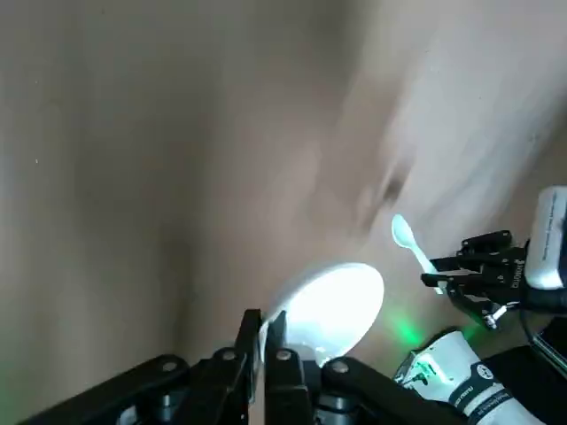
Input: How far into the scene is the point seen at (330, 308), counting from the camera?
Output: Approximately 16.5 cm
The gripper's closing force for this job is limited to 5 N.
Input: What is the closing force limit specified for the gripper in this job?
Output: The closing force limit specified for the gripper is 5 N.
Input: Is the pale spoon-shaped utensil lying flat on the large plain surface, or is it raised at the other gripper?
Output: The utensil is raised at the other gripper, with its rounded end pointing upward in the view.
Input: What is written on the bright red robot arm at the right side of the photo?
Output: The robot arm at the right is not red; it is white and black.
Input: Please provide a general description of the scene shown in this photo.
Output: The view shows a plain, blurry grey-brown surface with soft shadows and a faint green glow. Black gripper fingers at the bottom edge are next to a bright white, rounded object. On the right, a white and black robot arm with another gripper is beside a pale, spoon-shaped utensil.
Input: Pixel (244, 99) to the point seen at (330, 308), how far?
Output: Approximately 23.3 cm
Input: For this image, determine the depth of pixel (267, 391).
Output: Approximately 8.4 cm
